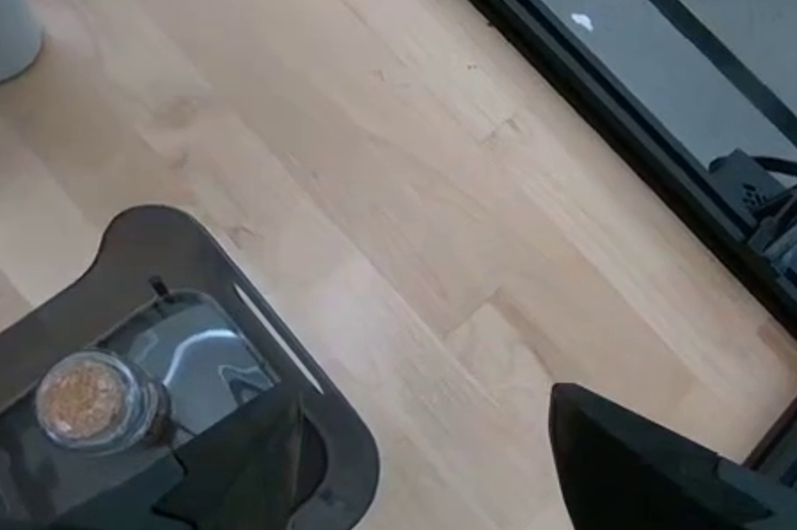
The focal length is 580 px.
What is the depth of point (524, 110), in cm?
33.5
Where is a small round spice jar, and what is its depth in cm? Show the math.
Position in the image: (102, 401)
Edge pixels: (91, 453), (111, 352)
Apparent size = √((111 − 91)² + (453 − 352)²) = 103 px
Physical size ≈ 3.8 cm
Depth = focal length × physical size ÷ apparent size = 580 × 3.8 ÷ 103 = 21.4 cm
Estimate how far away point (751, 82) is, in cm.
134.9
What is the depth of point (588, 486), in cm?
8.9
